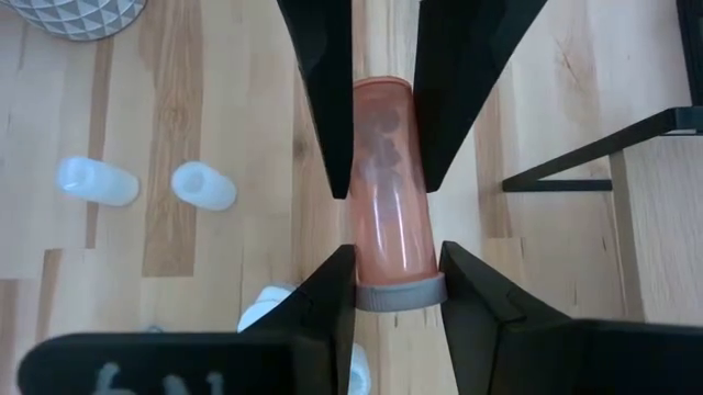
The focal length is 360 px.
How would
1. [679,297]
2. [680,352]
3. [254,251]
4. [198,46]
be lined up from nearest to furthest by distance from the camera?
[680,352] < [679,297] < [254,251] < [198,46]

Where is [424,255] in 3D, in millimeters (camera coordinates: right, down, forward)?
(18, 14, 93)

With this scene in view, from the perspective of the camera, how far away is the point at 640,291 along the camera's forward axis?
0.18 metres

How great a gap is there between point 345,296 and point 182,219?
295mm

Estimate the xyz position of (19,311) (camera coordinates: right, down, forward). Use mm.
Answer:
(-297, 97, 310)

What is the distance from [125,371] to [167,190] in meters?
0.33

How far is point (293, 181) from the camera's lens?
13.22 inches

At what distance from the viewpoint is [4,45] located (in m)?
0.35

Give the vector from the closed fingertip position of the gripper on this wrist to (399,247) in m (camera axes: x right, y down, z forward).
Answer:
(0.000, -0.006, -0.017)

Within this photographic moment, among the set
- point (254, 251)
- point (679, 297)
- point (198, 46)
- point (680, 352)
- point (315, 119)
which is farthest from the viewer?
point (198, 46)

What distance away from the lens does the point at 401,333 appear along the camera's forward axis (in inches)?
12.55

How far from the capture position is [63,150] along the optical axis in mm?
332

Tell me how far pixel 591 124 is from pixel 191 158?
394 mm

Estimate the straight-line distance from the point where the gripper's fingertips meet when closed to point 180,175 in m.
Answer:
0.22

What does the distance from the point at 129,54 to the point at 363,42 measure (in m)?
0.23

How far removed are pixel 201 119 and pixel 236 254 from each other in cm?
13.5

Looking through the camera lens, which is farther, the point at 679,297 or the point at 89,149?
the point at 89,149

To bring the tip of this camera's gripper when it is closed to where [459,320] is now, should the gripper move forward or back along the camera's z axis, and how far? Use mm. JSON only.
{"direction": "back", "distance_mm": 25}

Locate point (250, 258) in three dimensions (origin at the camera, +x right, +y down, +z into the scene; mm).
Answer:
(-97, 53, 324)

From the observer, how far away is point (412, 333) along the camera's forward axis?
1.047ft

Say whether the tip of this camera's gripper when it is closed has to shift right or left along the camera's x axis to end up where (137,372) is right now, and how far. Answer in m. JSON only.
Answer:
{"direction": "left", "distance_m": 0.033}

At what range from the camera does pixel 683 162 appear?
0.20m

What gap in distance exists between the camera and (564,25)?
371 millimetres

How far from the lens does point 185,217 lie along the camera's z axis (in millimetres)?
327

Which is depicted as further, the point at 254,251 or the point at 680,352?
the point at 254,251

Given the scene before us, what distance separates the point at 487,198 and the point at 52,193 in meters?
0.41

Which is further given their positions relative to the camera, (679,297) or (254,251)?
(254,251)
